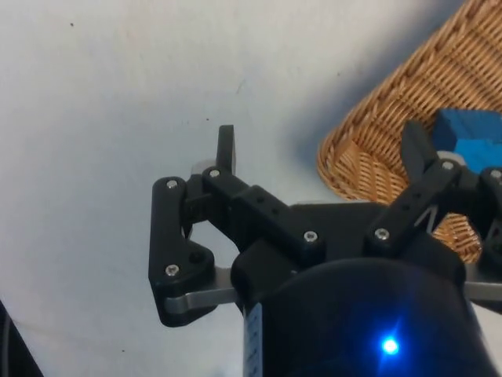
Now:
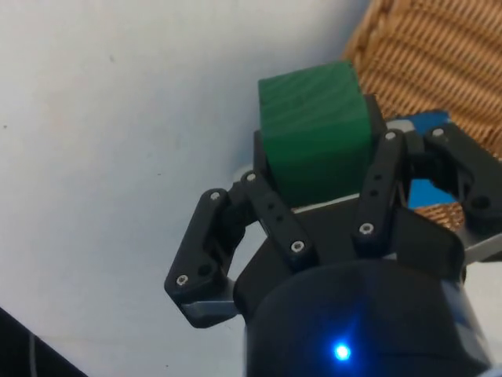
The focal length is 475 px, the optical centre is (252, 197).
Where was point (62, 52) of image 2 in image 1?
out of view
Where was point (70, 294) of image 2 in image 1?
[54, 240]
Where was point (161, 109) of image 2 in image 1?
[239, 49]
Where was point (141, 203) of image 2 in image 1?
[177, 148]
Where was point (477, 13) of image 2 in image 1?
out of view
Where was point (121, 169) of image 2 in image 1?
[173, 104]
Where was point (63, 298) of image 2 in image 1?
[43, 244]
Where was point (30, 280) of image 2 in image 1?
[16, 213]
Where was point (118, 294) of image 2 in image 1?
[107, 251]
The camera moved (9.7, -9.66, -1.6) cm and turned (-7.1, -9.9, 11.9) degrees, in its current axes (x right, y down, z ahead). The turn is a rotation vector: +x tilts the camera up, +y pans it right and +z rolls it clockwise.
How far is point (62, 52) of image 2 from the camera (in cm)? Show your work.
Same point in image 1: out of view, so can't triangulate
Depth ≈ 34.7 cm
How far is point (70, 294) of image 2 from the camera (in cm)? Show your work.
Same point in image 1: (54, 240)
Lens distortion: small
Corrected for the turn = (54, 240) rotated by (7.1, 9.9, -11.9) degrees = (152, 210)
Shift in y = 210 - 294 = -84 px
Pixels from centre = 210 - 197 = 13 px
Depth = (focal length × move down - pixels from centre × move ahead) / shift = (475 × (-9.66) - 13 × (-1.6)) / (-84) = (-4588.5 - (-20.8)) / (-84) = -4567.7 / (-84) = 54.4 cm
